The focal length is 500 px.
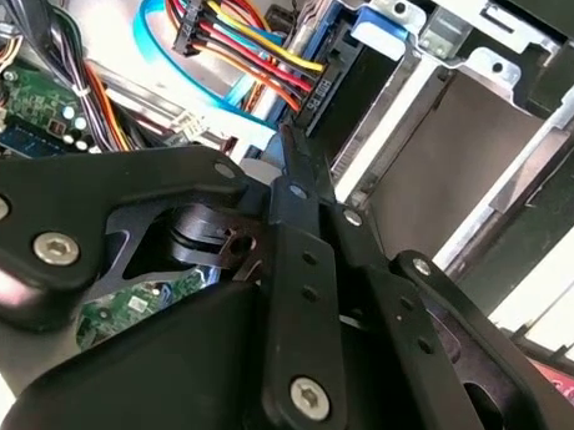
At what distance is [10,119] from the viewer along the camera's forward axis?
0.31 meters

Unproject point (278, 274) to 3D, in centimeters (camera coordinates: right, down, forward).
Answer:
(-0.1, 1.0, 8.6)

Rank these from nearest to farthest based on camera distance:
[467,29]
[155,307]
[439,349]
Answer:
1. [439,349]
2. [467,29]
3. [155,307]

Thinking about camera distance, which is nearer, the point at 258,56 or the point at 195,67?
the point at 258,56

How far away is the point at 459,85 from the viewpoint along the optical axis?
0.905 ft

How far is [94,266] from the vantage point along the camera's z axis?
2.82 inches

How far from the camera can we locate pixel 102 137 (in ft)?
0.88

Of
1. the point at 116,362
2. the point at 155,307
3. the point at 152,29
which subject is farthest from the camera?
the point at 155,307

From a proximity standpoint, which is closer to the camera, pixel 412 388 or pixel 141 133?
pixel 412 388

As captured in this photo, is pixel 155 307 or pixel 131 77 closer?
pixel 131 77

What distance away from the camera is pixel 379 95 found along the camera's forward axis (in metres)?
0.17

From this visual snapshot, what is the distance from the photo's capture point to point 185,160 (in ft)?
0.36

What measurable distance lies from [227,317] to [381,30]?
0.10 meters

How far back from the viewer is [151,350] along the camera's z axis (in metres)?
0.07

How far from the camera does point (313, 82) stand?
15.8 cm

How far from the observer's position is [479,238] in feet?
0.55

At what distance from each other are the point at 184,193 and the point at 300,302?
3.6 cm

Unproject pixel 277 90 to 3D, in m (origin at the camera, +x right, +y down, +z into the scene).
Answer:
(-0.003, -0.041, 0.162)

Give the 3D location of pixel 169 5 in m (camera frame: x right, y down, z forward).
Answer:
(-0.041, -0.072, 0.164)

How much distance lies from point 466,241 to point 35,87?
275 mm

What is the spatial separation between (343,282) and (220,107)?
0.09 m

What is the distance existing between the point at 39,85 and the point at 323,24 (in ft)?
0.73

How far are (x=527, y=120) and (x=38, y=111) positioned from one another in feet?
0.93
